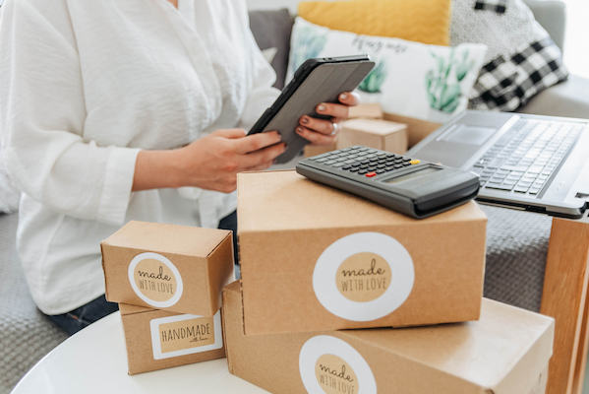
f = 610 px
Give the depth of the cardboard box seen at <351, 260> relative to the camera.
485mm.
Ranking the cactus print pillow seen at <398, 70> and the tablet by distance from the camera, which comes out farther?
The cactus print pillow.
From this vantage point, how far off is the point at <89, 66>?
760mm.
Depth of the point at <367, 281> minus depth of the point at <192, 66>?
-355mm.
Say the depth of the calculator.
501mm.
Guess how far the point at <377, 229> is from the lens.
476mm.
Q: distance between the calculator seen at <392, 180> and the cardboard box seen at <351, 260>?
75mm.
